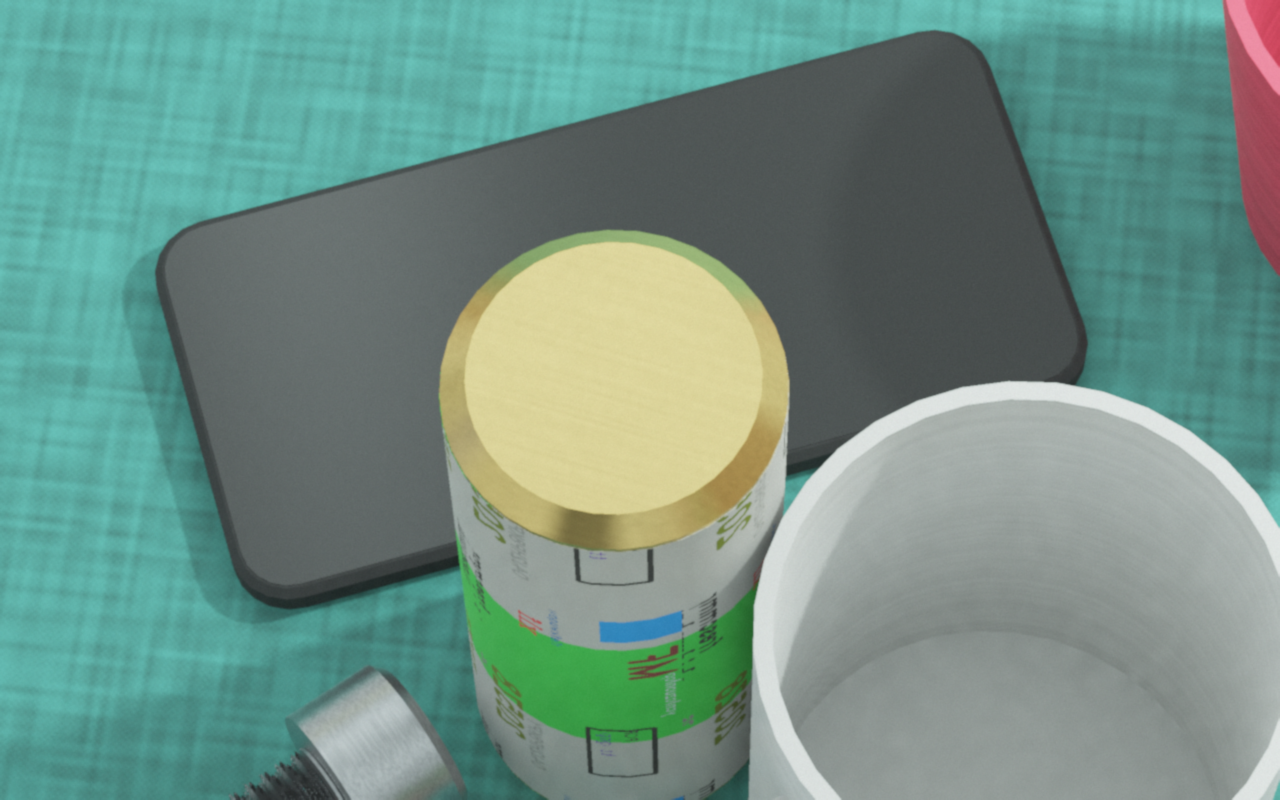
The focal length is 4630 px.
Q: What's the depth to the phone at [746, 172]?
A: Around 85.2 centimetres
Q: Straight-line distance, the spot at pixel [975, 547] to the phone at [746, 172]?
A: Around 10.3 centimetres
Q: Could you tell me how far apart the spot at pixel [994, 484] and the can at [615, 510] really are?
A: Around 9.3 centimetres
